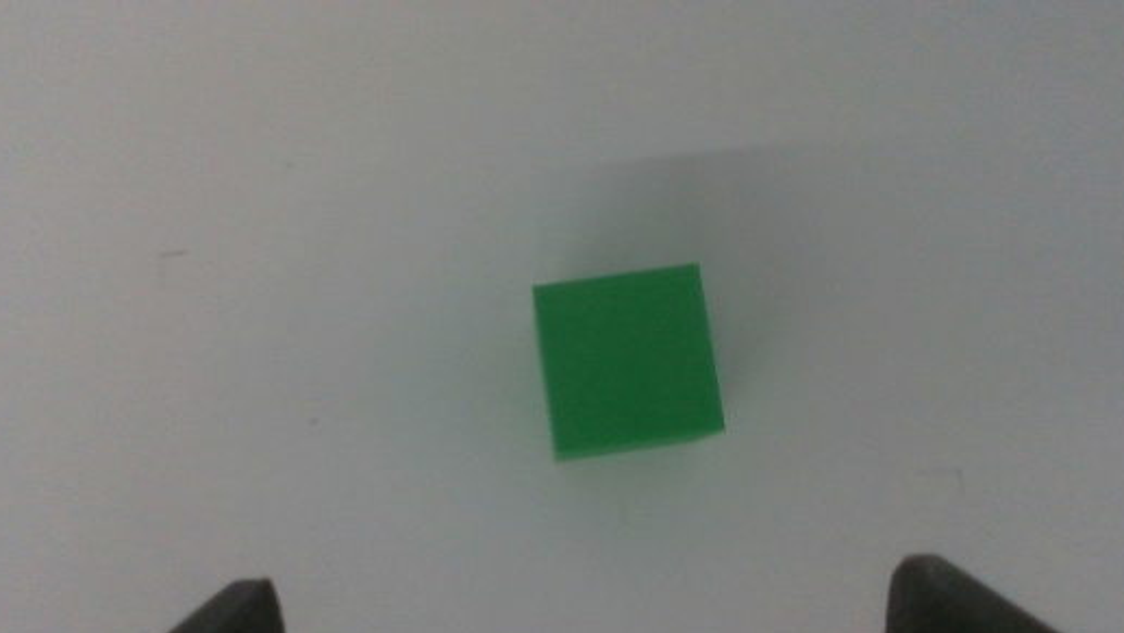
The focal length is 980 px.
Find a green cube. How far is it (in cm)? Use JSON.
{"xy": [620, 323], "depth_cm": 27.6}
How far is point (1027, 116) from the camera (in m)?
0.344
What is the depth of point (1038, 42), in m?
0.348
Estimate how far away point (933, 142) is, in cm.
34.3
